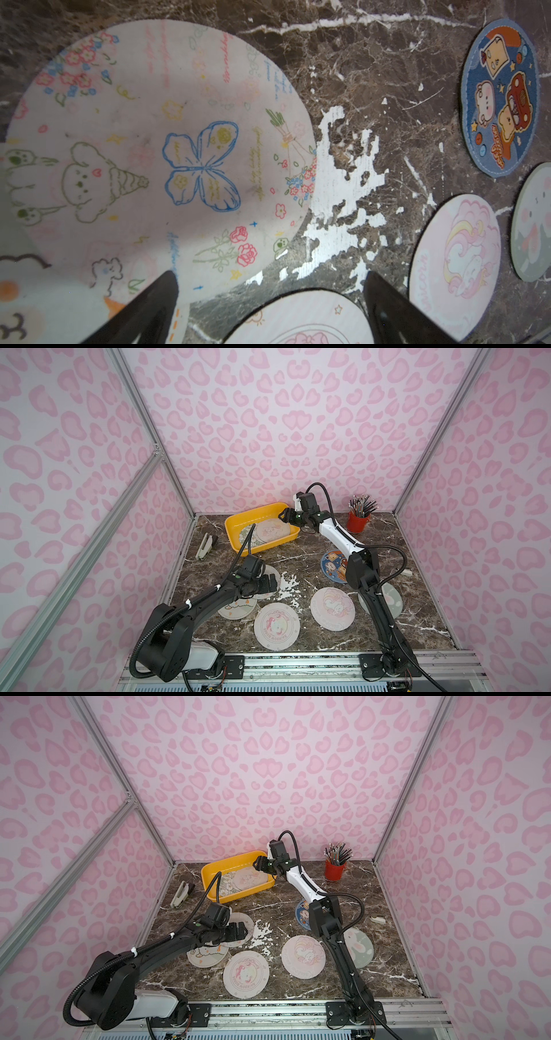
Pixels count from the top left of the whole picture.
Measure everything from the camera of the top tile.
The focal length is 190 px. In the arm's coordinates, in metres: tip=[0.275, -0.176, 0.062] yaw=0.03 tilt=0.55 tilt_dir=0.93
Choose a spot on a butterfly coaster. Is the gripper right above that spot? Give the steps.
Butterfly coaster: pixel (167, 166)
Spot straight below the gripper: (246, 240)
Offset right in the image ≈ -0.050 m
Offset up in the image ≈ 0.053 m
Image right, in the arm's axes = (cos(yaw), sin(yaw)) = (cos(0.03), sin(0.03)) = (1.000, 0.030)
Image up, in the arm's axes = (-sin(yaw), cos(yaw)) = (-0.030, 1.000)
Move = offset right × image right + offset up × image up = -0.050 × (1.000, 0.030) + 0.053 × (-0.030, 1.000) = (-0.052, 0.051) m
Goal = tip + move = (0.275, -0.176) + (-0.052, 0.051) = (0.223, -0.125) m
Distance to move = √((-0.052)² + 0.051²) = 0.073 m
Lined up (within 0.02 m)? 0.073 ≥ 0.02, so no
